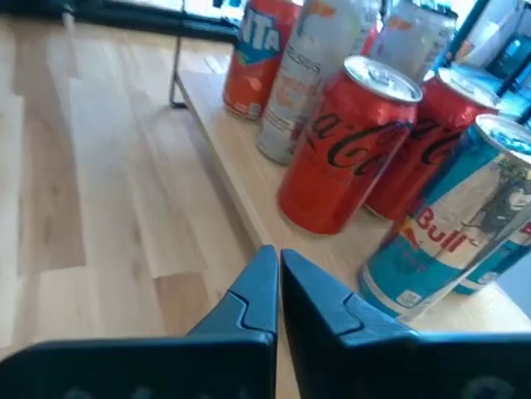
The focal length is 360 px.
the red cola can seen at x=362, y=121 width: 5.7 centimetres.
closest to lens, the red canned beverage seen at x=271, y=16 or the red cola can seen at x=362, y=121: The red cola can.
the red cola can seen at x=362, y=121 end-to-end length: 12.8 centimetres.
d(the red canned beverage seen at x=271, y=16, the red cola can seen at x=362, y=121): 15.9 centimetres.
